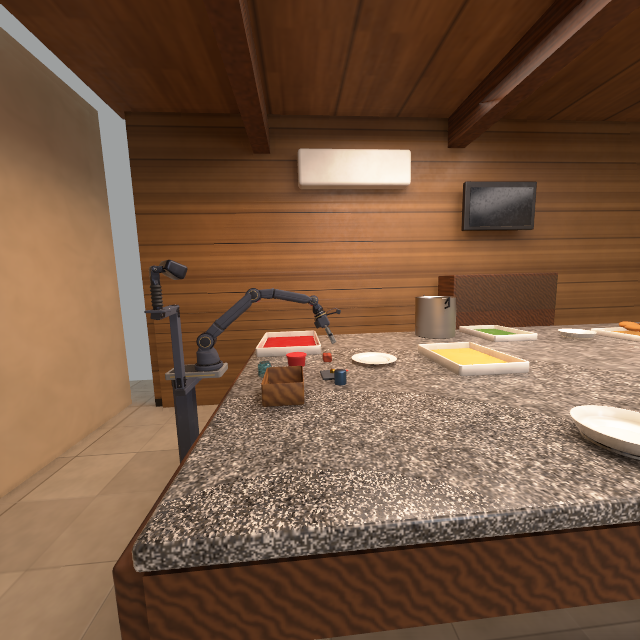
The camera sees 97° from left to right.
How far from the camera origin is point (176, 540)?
0.513 metres

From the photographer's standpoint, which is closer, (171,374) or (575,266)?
(171,374)

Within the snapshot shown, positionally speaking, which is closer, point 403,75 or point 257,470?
point 257,470

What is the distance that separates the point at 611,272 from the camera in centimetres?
358.9

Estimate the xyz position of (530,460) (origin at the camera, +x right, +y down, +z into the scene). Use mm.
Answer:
(531, 354, 708)

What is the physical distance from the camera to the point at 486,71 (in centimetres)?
248.9

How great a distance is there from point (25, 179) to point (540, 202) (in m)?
5.109

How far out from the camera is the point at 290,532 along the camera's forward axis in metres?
0.526

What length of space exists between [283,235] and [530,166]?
303.9cm

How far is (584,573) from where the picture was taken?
1.930ft

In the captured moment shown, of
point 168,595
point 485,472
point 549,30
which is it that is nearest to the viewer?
point 168,595

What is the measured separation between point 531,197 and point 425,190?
1.179 metres

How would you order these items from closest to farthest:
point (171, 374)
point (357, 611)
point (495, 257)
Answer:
point (357, 611) → point (171, 374) → point (495, 257)

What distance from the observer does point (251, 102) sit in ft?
7.239

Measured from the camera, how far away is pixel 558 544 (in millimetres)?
573

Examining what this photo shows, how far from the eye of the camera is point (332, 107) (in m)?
2.941

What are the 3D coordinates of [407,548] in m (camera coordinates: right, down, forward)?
(0.170, 0.445, 0.548)

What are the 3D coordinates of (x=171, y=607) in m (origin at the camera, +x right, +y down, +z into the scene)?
(-0.275, 0.532, 0.520)

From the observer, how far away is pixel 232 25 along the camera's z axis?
155.0 cm

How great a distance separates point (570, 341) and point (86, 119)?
4776 mm

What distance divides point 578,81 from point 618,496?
3793mm

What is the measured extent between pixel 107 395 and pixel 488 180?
4.931 metres

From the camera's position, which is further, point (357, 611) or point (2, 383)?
point (2, 383)
